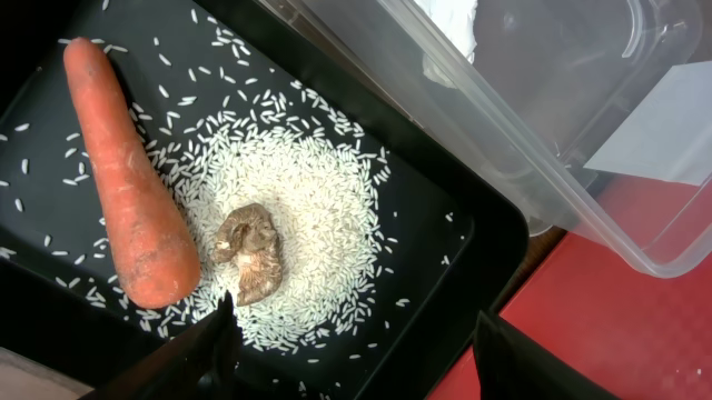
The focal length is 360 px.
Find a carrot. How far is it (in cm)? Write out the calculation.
Location: (154, 253)
Edges: (95, 46), (168, 303)
Span in the image = √((168 - 95)² + (303 - 46)²) = 267 px
Physical span ≈ 12.4 cm
Depth = focal length · physical span / span in the image = 360 · 12.4 / 267 = 16.7 cm
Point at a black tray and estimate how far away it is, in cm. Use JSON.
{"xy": [402, 372], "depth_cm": 21.8}
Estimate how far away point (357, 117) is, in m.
0.201
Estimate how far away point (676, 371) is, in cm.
28.7
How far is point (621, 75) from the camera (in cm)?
23.3
